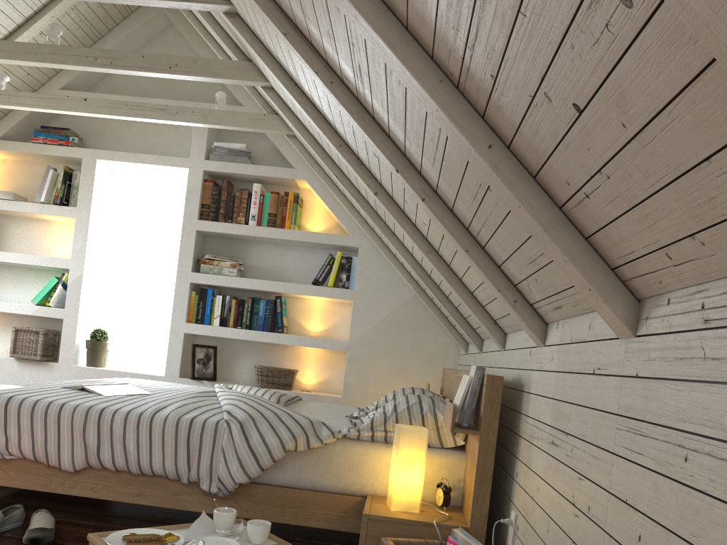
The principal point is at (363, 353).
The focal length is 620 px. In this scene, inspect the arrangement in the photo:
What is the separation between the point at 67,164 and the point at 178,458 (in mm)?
3049

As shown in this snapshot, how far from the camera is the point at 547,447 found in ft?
4.60

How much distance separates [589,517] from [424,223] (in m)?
1.18

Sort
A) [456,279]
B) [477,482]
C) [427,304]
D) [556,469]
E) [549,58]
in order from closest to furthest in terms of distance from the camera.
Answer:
[549,58]
[556,469]
[477,482]
[456,279]
[427,304]

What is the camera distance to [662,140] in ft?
2.02

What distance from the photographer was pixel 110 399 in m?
2.25

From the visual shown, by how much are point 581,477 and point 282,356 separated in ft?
10.2

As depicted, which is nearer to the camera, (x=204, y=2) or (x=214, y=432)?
(x=214, y=432)

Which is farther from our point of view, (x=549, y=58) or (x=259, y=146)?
(x=259, y=146)

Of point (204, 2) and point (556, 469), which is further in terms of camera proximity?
point (204, 2)

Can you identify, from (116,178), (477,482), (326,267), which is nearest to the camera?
(477,482)

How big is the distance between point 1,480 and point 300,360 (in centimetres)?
217

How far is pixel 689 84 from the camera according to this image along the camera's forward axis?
0.53 m

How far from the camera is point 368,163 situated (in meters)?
2.10

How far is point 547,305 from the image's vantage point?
1422 millimetres

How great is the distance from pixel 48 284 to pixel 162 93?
147 cm

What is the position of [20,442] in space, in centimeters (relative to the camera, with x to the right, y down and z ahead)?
(-113, 29, 205)

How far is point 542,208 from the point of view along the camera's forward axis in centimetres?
96

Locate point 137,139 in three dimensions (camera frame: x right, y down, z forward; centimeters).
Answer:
(-151, -143, 418)

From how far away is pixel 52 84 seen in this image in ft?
13.1

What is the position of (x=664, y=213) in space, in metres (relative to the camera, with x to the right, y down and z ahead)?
(0.34, -0.16, 0.71)

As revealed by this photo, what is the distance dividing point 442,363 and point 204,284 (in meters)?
1.59

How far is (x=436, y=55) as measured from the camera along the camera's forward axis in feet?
3.12
